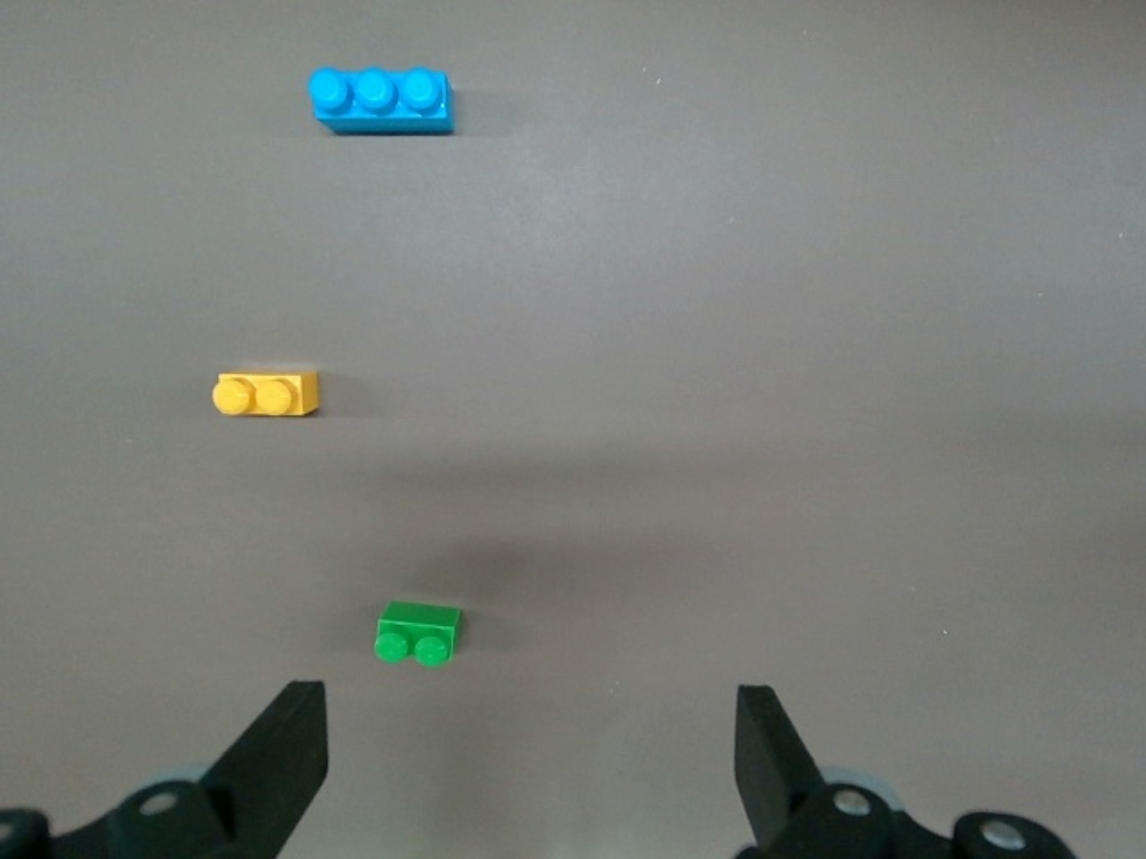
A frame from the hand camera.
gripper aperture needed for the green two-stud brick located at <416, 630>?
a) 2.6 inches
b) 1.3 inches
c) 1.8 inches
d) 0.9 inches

a)

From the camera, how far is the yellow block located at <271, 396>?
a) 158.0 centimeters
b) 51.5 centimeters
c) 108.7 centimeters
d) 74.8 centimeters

b)

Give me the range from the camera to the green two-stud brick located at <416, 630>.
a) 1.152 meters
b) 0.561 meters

b)

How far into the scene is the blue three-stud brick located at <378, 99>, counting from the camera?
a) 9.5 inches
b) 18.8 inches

b)

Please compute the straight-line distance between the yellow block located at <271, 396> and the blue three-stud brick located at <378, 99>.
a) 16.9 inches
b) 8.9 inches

b)

